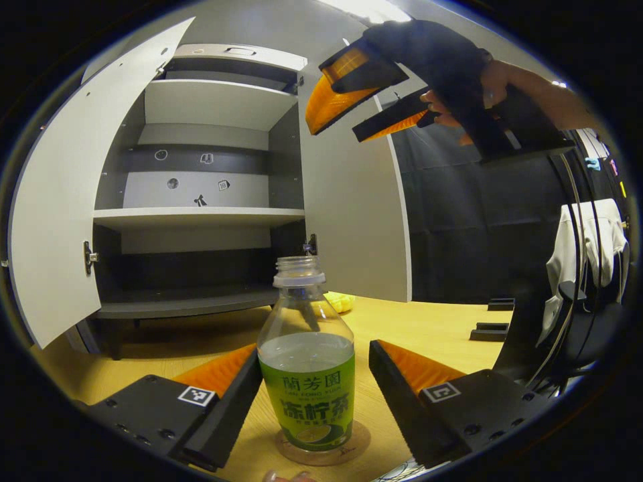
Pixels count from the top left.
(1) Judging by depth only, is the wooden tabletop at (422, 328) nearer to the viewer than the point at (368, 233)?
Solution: no
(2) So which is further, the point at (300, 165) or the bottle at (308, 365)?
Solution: the point at (300, 165)
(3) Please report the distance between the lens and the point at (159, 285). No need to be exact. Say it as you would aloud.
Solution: forty-nine centimetres
